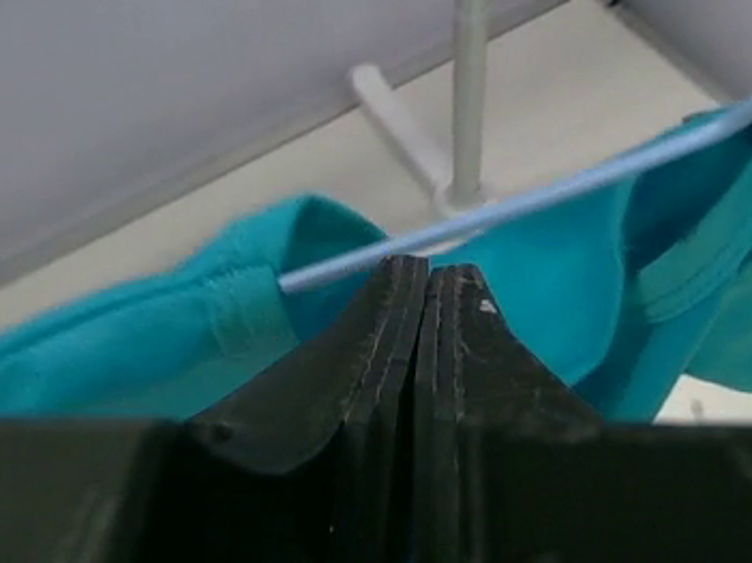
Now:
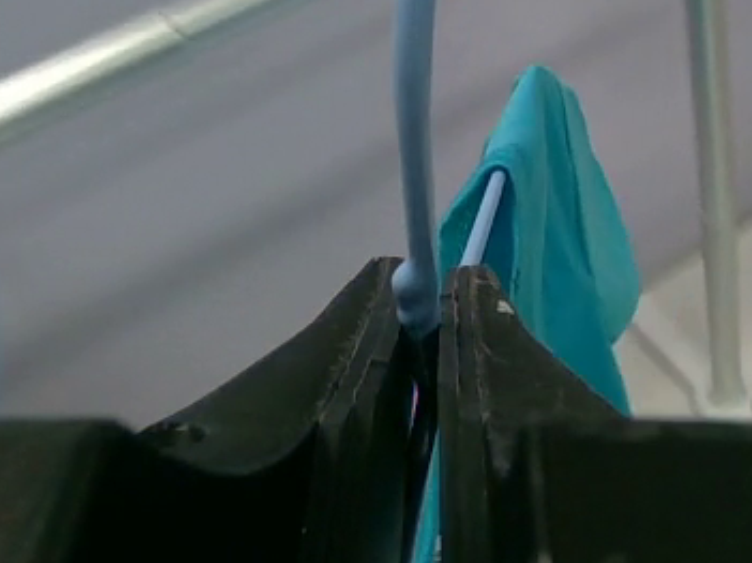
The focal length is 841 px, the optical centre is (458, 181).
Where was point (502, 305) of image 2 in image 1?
on the gripper
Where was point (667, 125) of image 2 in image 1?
out of view
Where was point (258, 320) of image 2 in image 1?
out of view
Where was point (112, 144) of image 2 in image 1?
out of view
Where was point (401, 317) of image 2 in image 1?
on the gripper
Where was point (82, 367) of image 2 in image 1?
out of view
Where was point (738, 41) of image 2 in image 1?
out of view
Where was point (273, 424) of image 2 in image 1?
on the gripper
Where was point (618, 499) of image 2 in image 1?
on the gripper
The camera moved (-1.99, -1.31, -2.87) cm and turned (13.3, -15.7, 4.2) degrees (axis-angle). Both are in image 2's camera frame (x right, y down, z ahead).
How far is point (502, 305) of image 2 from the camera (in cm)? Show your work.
Match in image 1: it moves with the camera, so can't triangulate
Depth ~ 11.6 cm
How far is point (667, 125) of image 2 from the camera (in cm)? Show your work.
Match in image 1: out of view, so can't triangulate
Depth ~ 82.2 cm
